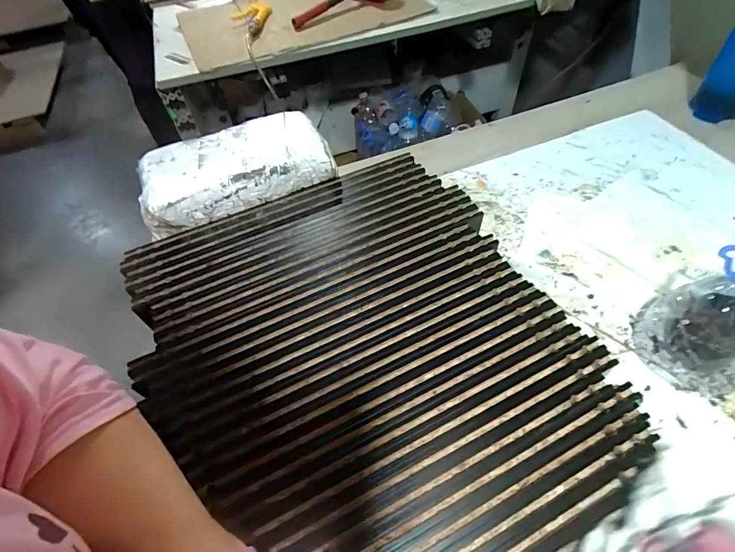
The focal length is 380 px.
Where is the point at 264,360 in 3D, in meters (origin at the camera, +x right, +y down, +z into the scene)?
(-0.099, 0.081, 0.368)

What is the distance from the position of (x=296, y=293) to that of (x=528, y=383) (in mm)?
244

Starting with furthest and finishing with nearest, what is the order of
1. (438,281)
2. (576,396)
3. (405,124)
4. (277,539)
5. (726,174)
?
(405,124) → (726,174) → (438,281) → (576,396) → (277,539)

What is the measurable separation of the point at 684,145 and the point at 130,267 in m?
0.809

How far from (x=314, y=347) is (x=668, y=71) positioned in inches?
33.58

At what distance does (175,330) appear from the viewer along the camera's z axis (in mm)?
394

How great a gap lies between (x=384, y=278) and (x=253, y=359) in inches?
6.25

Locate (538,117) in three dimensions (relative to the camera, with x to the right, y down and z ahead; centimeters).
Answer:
(30.0, -27.8, 67.4)

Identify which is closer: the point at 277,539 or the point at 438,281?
the point at 277,539

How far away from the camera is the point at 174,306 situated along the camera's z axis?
41.4 centimetres

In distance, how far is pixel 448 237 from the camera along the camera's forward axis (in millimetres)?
451

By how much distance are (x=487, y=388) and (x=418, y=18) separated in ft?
3.519

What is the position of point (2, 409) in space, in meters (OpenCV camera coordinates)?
(-0.213, 0.078, 0.223)

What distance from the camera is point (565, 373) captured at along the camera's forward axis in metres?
0.345

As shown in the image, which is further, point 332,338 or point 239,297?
point 239,297

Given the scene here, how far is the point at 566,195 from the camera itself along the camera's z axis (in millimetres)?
551

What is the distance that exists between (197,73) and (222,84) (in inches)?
22.18

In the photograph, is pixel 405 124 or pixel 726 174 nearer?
pixel 726 174

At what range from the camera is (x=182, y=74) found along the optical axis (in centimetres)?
103.2

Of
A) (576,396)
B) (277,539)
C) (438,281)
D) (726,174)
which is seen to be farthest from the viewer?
(726,174)

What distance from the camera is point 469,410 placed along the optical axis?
32.9 centimetres

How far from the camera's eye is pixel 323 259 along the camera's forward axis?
447 millimetres

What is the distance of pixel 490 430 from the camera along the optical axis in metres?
0.321
